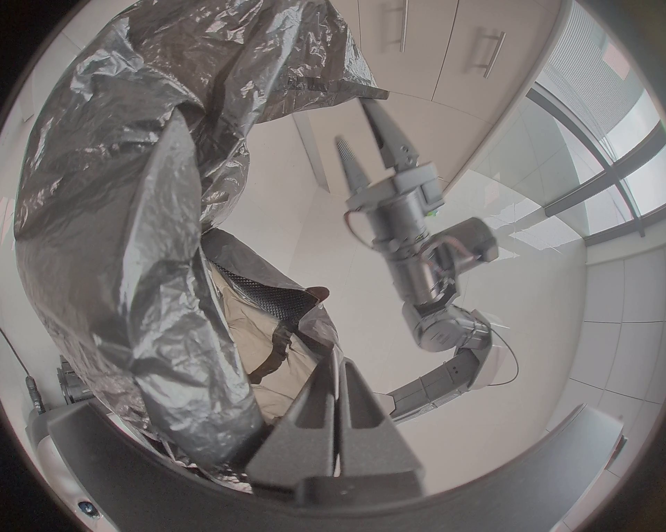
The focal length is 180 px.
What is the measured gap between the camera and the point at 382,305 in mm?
1080

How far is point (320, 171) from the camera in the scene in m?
1.092

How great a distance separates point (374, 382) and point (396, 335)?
33.9 cm

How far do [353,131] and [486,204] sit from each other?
3.863ft

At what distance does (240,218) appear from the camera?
0.612 m

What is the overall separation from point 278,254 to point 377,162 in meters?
0.713

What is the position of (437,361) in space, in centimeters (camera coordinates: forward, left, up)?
(96.8, -66.6, -60.2)

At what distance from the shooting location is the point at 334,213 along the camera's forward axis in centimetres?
121.0

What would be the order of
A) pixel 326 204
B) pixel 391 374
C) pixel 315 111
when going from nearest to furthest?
1. pixel 315 111
2. pixel 391 374
3. pixel 326 204

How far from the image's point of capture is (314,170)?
1106 millimetres

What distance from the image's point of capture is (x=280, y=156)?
0.713 meters

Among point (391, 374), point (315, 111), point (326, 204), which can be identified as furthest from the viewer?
point (326, 204)

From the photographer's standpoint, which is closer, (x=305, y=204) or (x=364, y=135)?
(x=364, y=135)

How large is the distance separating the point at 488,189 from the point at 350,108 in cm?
130.9

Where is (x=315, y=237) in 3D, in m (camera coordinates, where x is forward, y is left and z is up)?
(1.208, 0.120, 0.203)

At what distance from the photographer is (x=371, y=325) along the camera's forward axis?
1.072 meters

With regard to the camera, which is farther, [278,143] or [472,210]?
[472,210]

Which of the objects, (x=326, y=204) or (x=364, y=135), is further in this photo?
(x=326, y=204)

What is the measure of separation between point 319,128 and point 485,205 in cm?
129.3

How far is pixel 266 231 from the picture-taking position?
2.687 feet

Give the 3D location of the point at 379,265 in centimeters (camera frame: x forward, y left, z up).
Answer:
(111.6, -29.3, 0.7)

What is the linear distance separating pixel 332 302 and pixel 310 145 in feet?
3.052

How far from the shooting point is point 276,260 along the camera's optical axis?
1.009 metres
